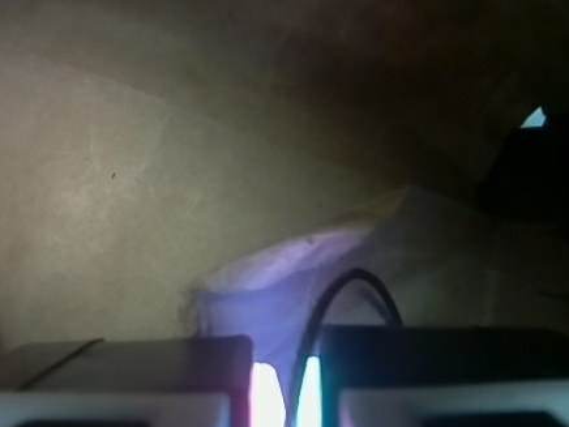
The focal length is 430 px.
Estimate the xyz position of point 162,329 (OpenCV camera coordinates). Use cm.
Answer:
(-2.0, 1.9, 7.0)

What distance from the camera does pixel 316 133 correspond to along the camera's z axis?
0.264ft

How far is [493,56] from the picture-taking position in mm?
73

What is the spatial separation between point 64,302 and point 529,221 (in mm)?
80

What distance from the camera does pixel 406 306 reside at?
7.6 cm

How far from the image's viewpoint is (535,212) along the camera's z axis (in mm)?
75

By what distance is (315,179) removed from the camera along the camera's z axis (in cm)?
8.0

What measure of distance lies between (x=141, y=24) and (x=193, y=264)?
0.043 meters

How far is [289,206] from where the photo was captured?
7.8 centimetres

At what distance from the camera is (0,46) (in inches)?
2.74

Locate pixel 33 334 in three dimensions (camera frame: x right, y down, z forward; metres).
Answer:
(-0.040, 0.019, 0.065)

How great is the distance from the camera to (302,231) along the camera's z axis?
7.8cm

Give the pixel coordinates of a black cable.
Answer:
(354,280)

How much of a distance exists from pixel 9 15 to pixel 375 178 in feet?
0.233
